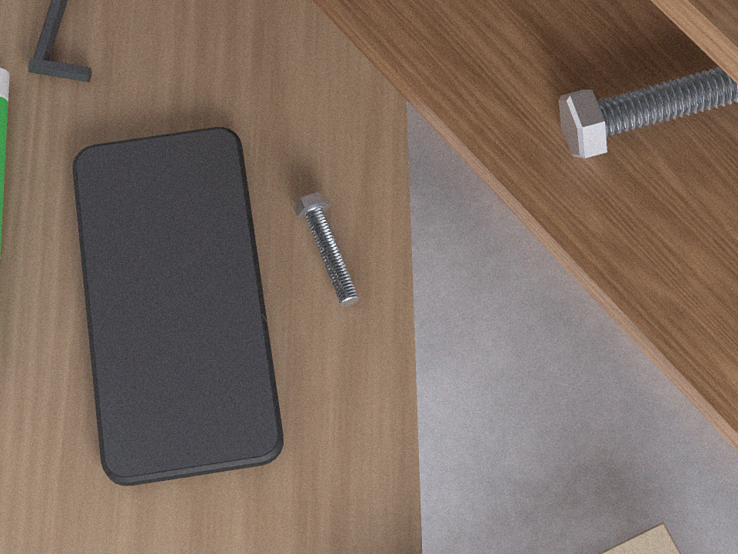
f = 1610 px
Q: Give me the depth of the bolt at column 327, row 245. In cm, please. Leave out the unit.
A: 63.3
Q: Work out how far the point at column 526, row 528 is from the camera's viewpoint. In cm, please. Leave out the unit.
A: 59.8
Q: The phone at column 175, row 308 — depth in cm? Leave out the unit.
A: 62.5
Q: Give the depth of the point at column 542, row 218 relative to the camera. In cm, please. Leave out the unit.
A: 63.1
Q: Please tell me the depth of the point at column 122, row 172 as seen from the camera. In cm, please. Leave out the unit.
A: 64.7
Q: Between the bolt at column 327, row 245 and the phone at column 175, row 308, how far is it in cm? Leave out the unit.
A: 6.4
